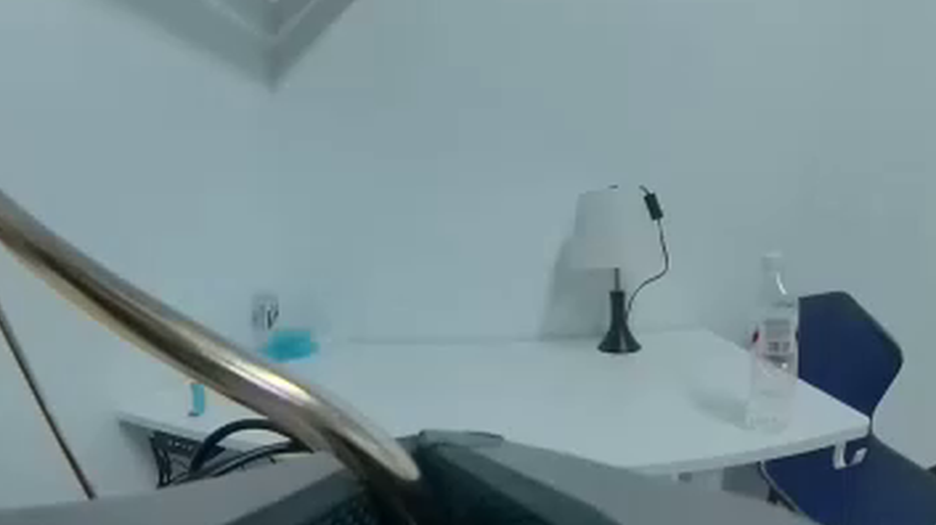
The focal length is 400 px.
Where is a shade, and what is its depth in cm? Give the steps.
Location: (613, 224)
Edge pixels: (576, 226), (648, 226)
Apparent span = 648 - 576 = 72 px
Actual span ~ 15.3 cm
Distance from the camera = focal length * actual span / apparent span = 400 * 15.3 / 72 = 85.0 cm
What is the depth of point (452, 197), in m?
1.07
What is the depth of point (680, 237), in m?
0.92
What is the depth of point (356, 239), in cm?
113.8
